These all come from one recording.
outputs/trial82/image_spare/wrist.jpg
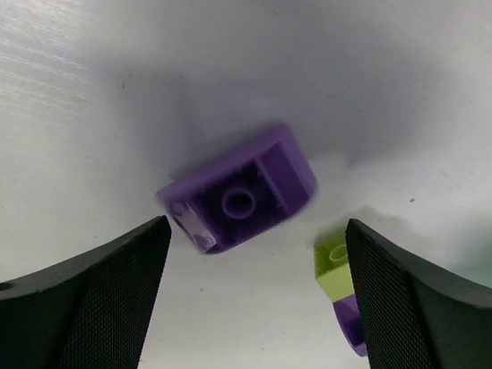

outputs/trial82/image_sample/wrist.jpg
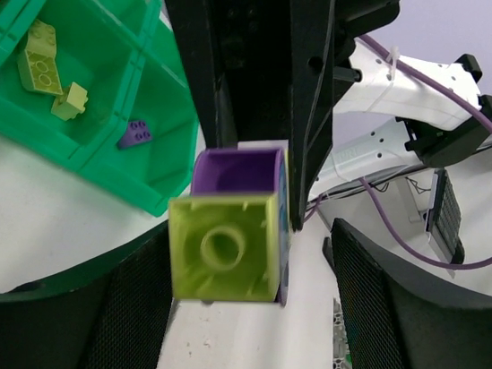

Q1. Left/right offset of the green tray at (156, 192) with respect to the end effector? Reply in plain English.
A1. Probably 14.1 cm left.

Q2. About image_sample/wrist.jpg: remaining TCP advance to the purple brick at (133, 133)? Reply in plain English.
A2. Roughly 26.3 cm.

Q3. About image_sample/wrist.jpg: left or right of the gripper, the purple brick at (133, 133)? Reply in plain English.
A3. Left, judging by the image.

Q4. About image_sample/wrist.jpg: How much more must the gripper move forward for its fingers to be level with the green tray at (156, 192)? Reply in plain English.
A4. 18.9 cm.

